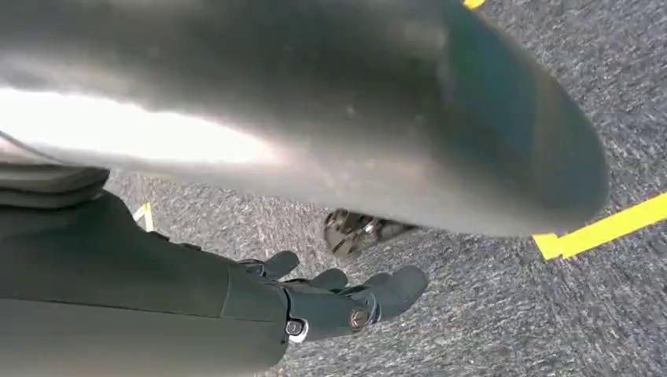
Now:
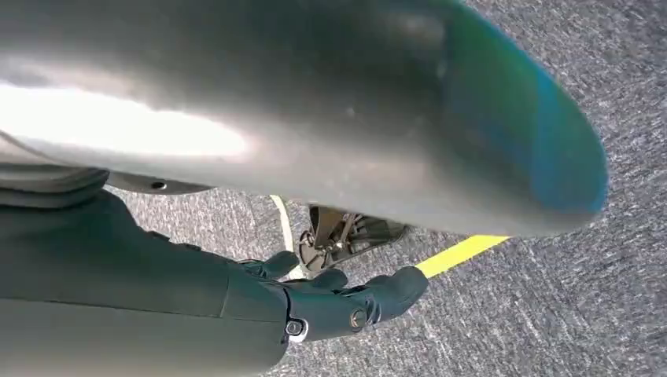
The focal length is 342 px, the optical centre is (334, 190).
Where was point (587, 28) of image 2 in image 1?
out of view
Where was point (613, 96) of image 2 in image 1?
out of view
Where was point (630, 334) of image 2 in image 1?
out of view
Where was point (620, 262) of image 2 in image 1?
out of view
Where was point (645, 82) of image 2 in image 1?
out of view
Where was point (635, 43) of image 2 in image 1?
out of view
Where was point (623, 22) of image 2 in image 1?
out of view
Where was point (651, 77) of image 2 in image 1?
out of view
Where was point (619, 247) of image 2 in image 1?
out of view
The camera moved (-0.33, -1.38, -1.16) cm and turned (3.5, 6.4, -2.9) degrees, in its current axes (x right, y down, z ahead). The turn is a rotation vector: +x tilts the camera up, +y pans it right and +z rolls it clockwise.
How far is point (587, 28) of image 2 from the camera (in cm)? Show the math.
In image 1: out of view, so can't triangulate
Depth ~ 49.8 cm
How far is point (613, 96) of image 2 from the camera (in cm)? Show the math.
In image 1: out of view, so can't triangulate
Depth ~ 45.8 cm
